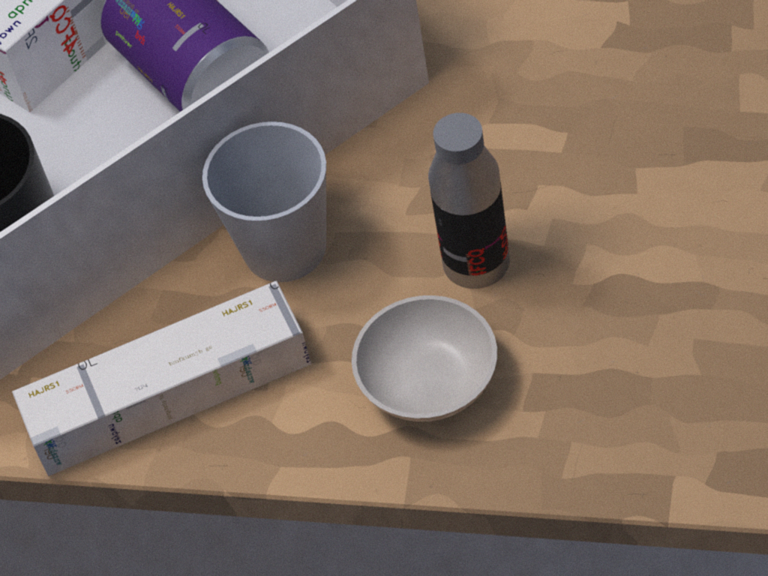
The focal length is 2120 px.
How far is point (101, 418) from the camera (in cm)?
131.3
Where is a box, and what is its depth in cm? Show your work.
Position in the image: (162, 378)
Edges: (28, 434), (296, 321)
Span in pixels = √((296 - 28)² + (434 - 321)²) = 291 px
Physical span ≈ 18.1 cm
Distance from the camera = focal length × physical span / span in pixels = 2120 × 18.1 / 291 = 131.9 cm
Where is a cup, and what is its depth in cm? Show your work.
Position in the image: (267, 187)
Edges: (264, 122), (264, 279)
Span in pixels = 279 - 122 = 157 px
Physical span ≈ 10.5 cm
Distance from the camera = focal length × physical span / span in pixels = 2120 × 10.5 / 157 = 141.8 cm
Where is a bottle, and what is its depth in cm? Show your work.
Position in the image: (468, 204)
Edges: (433, 205), (501, 196)
Span in pixels = √((501 - 433)² + (205 - 196)²) = 69 px
Physical span ≈ 4.3 cm
Distance from the camera = focal length × physical span / span in pixels = 2120 × 4.3 / 69 = 132.1 cm
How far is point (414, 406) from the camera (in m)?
1.329
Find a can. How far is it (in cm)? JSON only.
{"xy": [181, 44], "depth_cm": 143.5}
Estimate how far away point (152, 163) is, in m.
1.346
